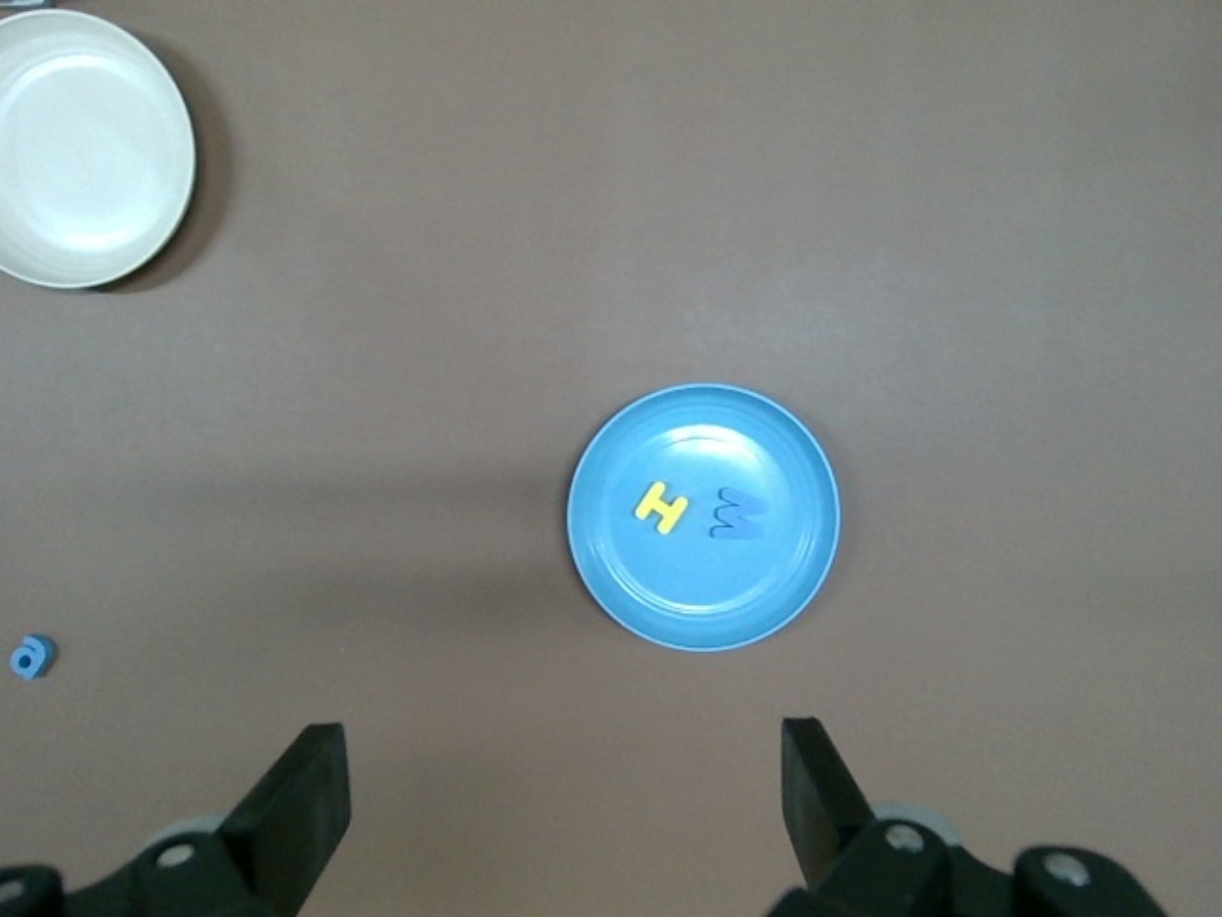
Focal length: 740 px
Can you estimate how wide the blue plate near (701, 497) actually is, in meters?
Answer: 0.198 m
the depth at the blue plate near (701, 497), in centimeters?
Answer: 55.5 cm
